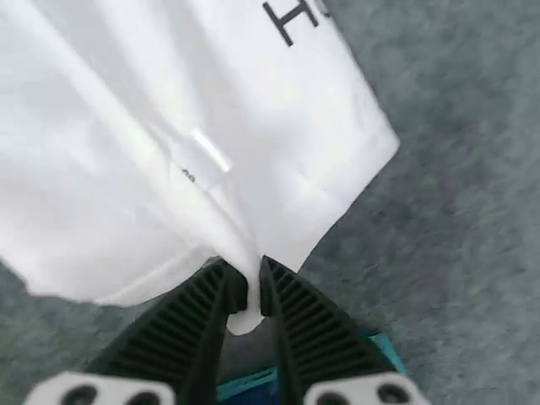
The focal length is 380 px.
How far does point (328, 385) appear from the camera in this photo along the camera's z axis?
75 millimetres

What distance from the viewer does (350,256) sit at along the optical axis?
0.705 feet

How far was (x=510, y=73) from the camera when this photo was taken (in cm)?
20.3

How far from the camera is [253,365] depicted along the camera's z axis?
0.223 meters

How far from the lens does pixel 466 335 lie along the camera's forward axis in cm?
25.5

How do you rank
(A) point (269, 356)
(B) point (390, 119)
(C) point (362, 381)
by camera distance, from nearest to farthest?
(C) point (362, 381) < (B) point (390, 119) < (A) point (269, 356)

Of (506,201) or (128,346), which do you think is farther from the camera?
(506,201)

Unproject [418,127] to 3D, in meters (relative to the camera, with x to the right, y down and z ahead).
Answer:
(0.074, -0.039, 0.200)

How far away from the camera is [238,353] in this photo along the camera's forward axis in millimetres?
219

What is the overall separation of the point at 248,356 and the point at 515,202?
0.184 metres

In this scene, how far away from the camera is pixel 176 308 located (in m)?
0.100

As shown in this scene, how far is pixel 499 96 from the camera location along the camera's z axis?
0.205 metres

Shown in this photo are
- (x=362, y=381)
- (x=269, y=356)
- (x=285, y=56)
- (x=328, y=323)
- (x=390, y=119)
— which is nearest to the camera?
(x=362, y=381)

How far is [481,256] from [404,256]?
0.177ft

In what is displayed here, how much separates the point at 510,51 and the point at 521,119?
0.038m

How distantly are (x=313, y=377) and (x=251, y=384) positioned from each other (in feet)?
0.500

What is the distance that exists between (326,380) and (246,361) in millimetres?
156

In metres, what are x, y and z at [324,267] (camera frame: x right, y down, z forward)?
(0.026, 0.036, 0.213)

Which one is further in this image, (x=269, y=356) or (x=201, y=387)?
(x=269, y=356)

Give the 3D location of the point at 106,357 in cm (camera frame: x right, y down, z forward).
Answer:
(-3.6, 3.3, 8.1)

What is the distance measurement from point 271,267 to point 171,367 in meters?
0.052

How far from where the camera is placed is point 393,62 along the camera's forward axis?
0.612 ft

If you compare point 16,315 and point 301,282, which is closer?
point 301,282
